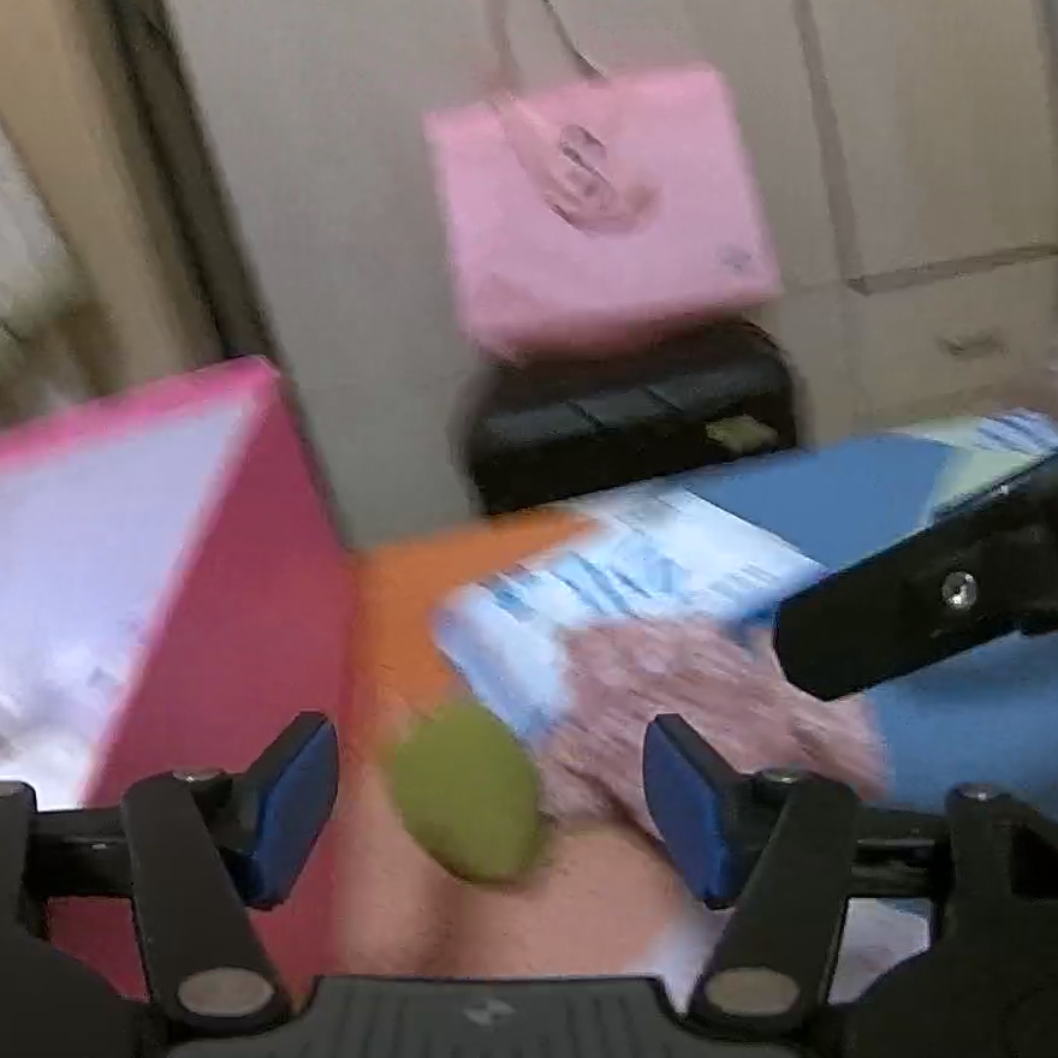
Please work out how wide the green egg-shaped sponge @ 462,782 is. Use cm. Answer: Maybe 4.9 cm.
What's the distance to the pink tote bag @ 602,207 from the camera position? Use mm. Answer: 853 mm.
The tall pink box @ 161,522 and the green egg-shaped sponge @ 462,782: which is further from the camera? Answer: That would be the tall pink box.
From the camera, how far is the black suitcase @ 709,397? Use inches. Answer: Looks like 32.9 in.
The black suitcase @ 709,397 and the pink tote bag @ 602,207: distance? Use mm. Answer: 219 mm
